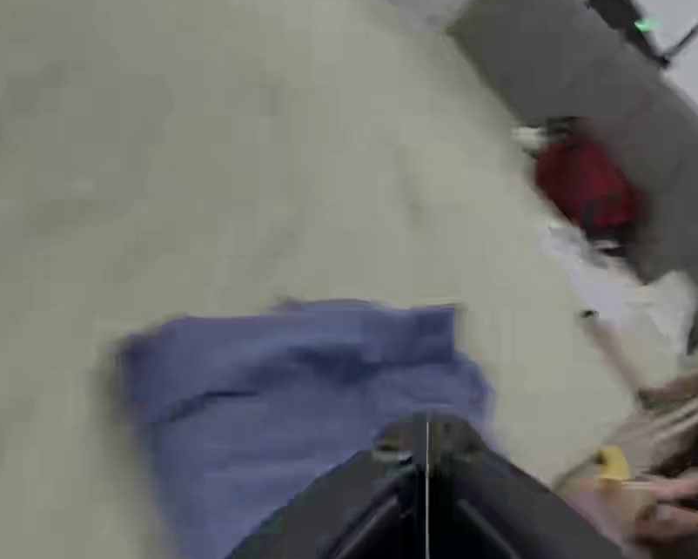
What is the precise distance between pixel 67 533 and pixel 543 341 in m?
0.499

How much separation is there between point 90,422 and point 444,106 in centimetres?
79.1

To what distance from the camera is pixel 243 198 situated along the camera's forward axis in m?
0.372

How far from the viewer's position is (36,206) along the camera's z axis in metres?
0.251

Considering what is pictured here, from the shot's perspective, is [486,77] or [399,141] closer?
[399,141]

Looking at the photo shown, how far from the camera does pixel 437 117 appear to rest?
30.56 inches

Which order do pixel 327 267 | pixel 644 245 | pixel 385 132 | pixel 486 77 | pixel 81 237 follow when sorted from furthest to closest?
1. pixel 486 77
2. pixel 644 245
3. pixel 385 132
4. pixel 327 267
5. pixel 81 237

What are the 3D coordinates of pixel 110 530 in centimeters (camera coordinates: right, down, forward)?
(-10.6, 11.2, 18.8)

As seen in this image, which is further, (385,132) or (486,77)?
(486,77)

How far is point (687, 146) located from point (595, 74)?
291 millimetres

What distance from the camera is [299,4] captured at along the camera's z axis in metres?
0.718

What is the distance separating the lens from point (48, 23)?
1.080ft

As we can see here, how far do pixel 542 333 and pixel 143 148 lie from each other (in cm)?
46.1

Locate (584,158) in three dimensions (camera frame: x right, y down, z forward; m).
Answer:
(0.490, -0.247, 0.929)

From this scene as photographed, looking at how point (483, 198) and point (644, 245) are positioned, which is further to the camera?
point (644, 245)

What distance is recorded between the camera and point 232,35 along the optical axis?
515 millimetres

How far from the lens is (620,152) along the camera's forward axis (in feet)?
3.129

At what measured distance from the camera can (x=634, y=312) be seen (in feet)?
2.633

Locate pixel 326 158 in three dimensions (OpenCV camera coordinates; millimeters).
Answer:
(-24, -120, 482)

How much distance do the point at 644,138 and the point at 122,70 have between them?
3.307ft

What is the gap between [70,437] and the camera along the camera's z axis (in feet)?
0.660

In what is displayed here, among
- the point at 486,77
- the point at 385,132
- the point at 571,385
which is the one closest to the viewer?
the point at 571,385

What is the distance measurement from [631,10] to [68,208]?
502.9 centimetres
